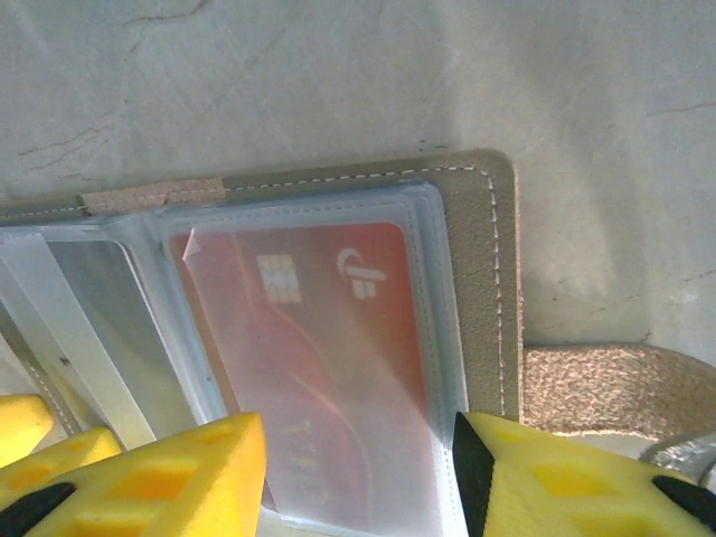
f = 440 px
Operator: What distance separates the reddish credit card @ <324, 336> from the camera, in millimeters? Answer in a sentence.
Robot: From where the picture was taken, the reddish credit card @ <324, 336> is about 96 millimeters away.
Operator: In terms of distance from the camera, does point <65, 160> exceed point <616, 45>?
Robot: yes
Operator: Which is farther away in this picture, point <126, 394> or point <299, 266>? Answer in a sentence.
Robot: Comparing point <299, 266> and point <126, 394>, the more distant object is point <126, 394>.
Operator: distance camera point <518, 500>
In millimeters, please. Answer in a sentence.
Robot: The distance between the camera and point <518, 500> comes out to 59 millimeters.
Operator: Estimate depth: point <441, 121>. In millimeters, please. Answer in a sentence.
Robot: The distance from the camera to point <441, 121> is 78 millimeters.
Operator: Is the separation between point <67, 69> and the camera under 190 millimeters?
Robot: yes
